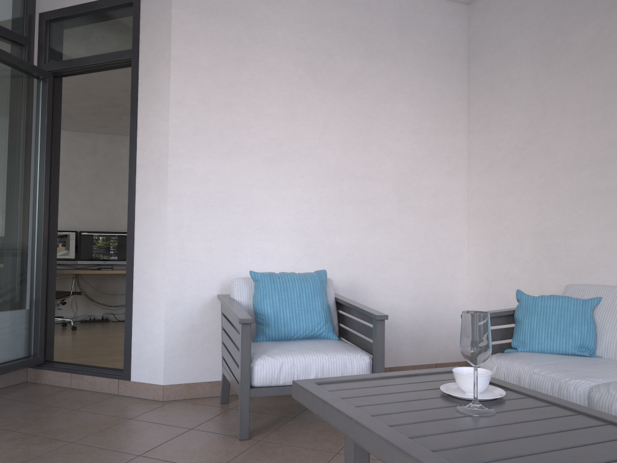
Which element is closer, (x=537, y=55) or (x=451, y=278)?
(x=537, y=55)

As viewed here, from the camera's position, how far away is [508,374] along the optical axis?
2620mm

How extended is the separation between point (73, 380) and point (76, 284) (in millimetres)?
4343

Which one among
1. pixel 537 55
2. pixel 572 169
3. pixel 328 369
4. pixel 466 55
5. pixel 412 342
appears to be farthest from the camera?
pixel 466 55

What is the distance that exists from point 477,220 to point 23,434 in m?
3.24

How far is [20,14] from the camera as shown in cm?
374

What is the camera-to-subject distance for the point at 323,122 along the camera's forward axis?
373 cm

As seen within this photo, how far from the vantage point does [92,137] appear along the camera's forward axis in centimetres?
767

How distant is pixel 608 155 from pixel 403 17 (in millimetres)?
1818

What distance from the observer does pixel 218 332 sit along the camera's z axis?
3405 mm

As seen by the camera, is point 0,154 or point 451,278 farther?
point 451,278

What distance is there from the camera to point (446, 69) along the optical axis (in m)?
4.14

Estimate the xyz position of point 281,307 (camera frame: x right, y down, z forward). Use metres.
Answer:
(-0.15, 0.44, 3.07)

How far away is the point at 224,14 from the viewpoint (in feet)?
11.4

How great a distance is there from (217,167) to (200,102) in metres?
0.43

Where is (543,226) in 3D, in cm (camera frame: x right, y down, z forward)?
(153, -3, 348)

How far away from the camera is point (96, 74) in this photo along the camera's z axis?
201 inches

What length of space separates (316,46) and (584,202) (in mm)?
2021

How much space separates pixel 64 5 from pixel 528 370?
3721 mm

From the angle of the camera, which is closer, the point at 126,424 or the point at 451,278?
the point at 126,424

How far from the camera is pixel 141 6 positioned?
3455 mm

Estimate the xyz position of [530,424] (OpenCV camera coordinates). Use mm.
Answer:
(596, 516, 1434)

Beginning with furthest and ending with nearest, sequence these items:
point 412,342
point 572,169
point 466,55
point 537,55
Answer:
point 466,55, point 412,342, point 537,55, point 572,169
